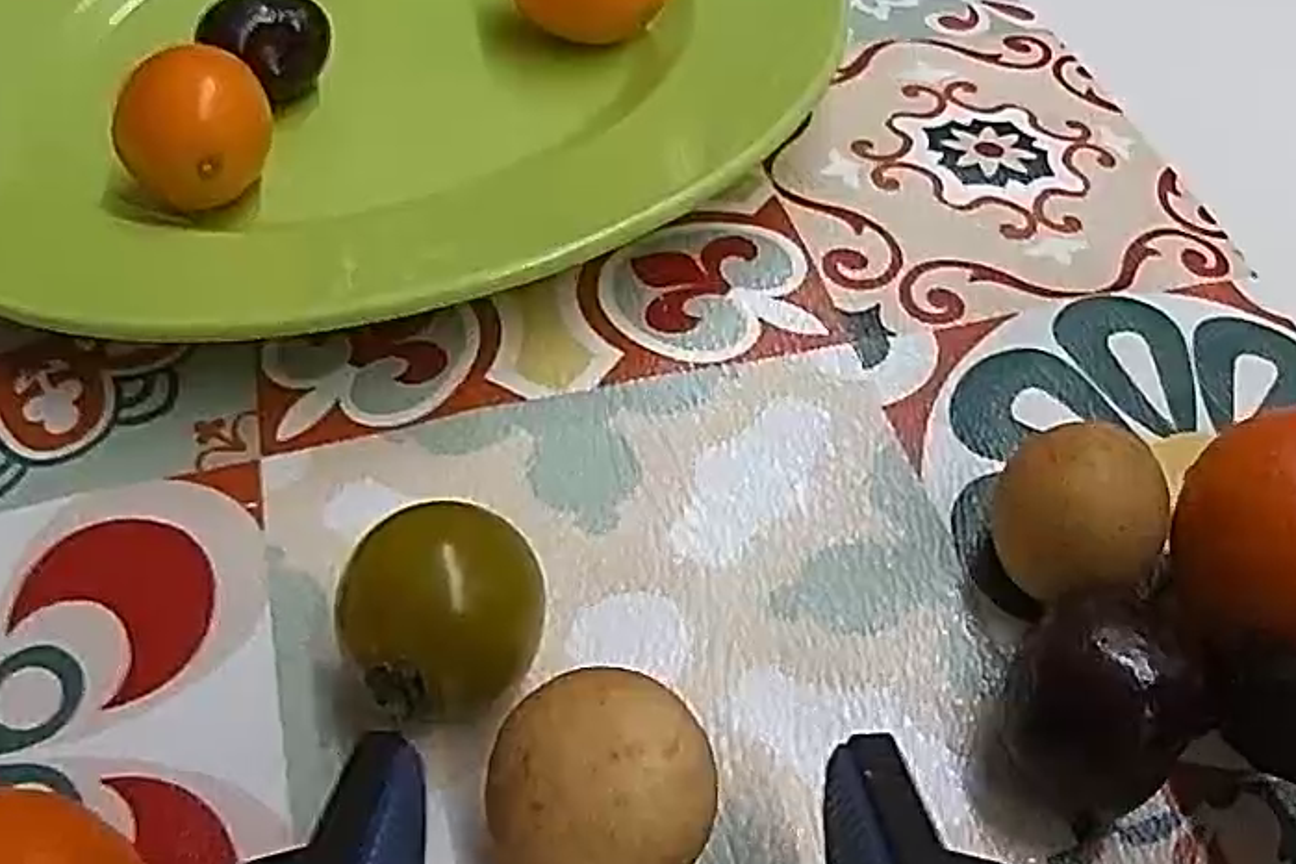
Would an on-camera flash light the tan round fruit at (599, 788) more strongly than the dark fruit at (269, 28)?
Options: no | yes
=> yes
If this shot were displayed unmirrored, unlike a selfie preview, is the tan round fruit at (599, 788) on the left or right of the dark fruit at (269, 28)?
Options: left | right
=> right
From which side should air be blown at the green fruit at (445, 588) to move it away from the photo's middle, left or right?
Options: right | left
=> right
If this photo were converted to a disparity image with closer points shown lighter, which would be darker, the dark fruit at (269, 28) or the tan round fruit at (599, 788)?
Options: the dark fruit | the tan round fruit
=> the dark fruit
